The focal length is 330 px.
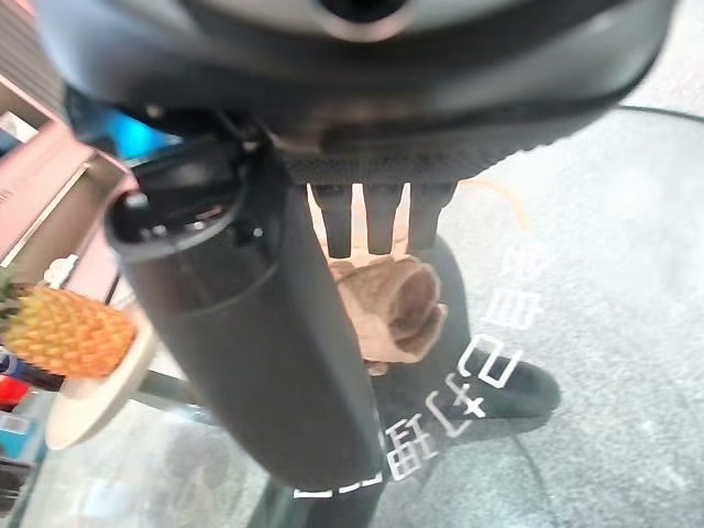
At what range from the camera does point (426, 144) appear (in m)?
0.059

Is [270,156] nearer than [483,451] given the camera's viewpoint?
Yes

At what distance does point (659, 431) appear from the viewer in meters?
0.381

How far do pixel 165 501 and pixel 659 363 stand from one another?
101.2 cm

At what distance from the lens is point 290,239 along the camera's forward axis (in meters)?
0.065

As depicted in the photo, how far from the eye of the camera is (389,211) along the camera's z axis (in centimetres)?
10.6

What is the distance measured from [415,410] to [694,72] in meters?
0.828

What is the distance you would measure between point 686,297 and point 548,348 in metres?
0.177

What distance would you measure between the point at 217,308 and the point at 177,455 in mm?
1020

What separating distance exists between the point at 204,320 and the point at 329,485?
0.242ft

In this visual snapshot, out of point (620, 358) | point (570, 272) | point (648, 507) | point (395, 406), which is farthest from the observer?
point (570, 272)

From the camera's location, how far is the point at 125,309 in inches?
19.42

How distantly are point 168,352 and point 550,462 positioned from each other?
52.0cm

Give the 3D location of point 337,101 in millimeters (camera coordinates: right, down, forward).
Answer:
(-2, -25, 49)

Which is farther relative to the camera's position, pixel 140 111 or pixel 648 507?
pixel 648 507

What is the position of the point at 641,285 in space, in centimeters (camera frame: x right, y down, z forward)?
(40.7, 1.8, 46.5)

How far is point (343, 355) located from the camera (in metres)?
0.083

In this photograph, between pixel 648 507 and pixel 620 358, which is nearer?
pixel 648 507

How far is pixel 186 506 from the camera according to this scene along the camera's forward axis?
740 millimetres

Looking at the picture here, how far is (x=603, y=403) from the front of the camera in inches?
16.74

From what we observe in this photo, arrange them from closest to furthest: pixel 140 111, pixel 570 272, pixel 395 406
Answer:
pixel 140 111
pixel 395 406
pixel 570 272

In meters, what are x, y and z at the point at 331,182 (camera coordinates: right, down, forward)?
(-0.005, -0.021, 0.075)

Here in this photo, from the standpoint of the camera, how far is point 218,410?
0.078 meters
